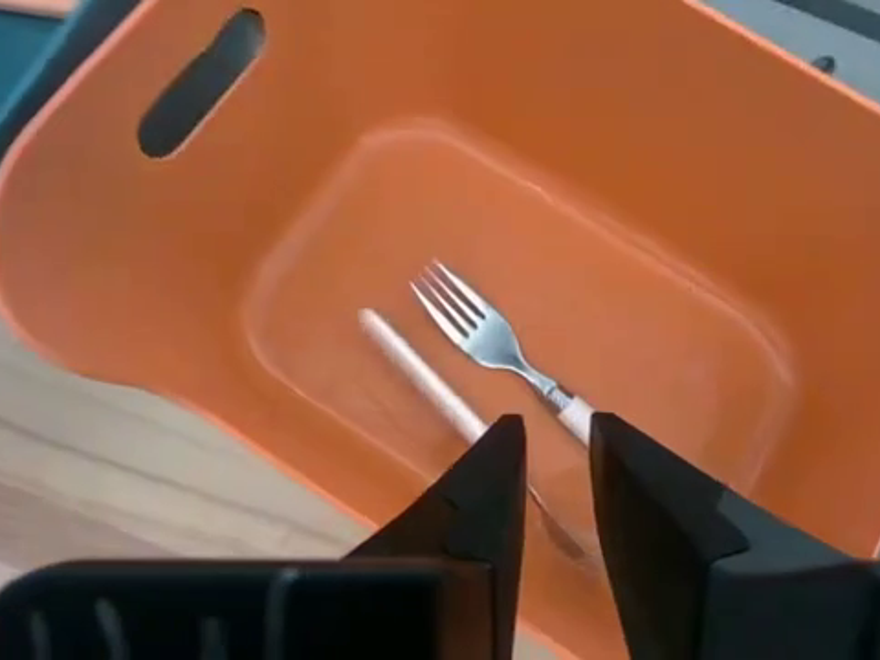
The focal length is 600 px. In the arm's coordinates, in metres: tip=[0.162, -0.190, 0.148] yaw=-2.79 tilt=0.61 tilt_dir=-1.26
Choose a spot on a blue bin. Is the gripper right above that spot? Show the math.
Blue bin: at (4, 55)
Where the gripper would land: (519, 463)
Offset right in the picture ≈ -0.252 m
Offset up in the picture ≈ 0.194 m
Picture right, in the arm's axes = (cos(yaw), sin(yaw)) = (cos(-2.79), sin(-2.79)) = (-0.939, -0.344)
Picture up, in the arm's axes = (-sin(yaw), cos(yaw)) = (0.344, -0.939)
Move = offset right × picture right + offset up × picture up = -0.252 × (-0.939, -0.344) + 0.194 × (0.344, -0.939) = (0.303, -0.095) m
New position = tip + move = (0.162, -0.190) + (0.303, -0.095) = (0.465, -0.285) m
Length of the move = √(0.303² + (-0.095)²) = 0.318 m
Lined up (within 0.02 m)? 0.318 ≥ 0.02, so no
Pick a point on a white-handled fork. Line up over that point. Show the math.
White-handled fork: at (472, 323)
Where the gripper would land: (519, 463)
Offset right in the picture ≈ -0.022 m
Offset up in the picture ≈ 0.062 m
Picture right, in the arm's axes = (cos(yaw), sin(yaw)) = (cos(-2.79), sin(-2.79)) = (-0.939, -0.344)
Picture up, in the arm's axes = (-sin(yaw), cos(yaw)) = (0.344, -0.939)
Move = offset right × picture right + offset up × picture up = -0.022 × (-0.939, -0.344) + 0.062 × (0.344, -0.939) = (0.042, -0.051) m
New position = tip + move = (0.162, -0.190) + (0.042, -0.051) = (0.204, -0.241) m
Length of the move = √(0.042² + (-0.051)²) = 0.066 m
Lined up to begin with (within 0.02 m)? 0.066 ≥ 0.02, so no
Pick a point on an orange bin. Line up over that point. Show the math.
Orange bin: at (754, 264)
Where the gripper would land: (519, 463)
Offset right in the picture ≈ 0.100 m
Offset up in the picture ≈ 0.083 m
Picture right, in the arm's axes = (cos(yaw), sin(yaw)) = (cos(-2.79), sin(-2.79)) = (-0.939, -0.344)
Picture up, in the arm's axes = (-sin(yaw), cos(yaw)) = (0.344, -0.939)
Move = offset right × picture right + offset up × picture up = 0.100 × (-0.939, -0.344) + 0.083 × (0.344, -0.939) = (-0.065, -0.112) m
New position = tip + move = (0.162, -0.190) + (-0.065, -0.112) = (0.097, -0.302) m
Length of the move = √((-0.065)² + (-0.112)²) = 0.129 m
Lined up to begin with (within 0.02 m)? 0.129 ≥ 0.02, so no
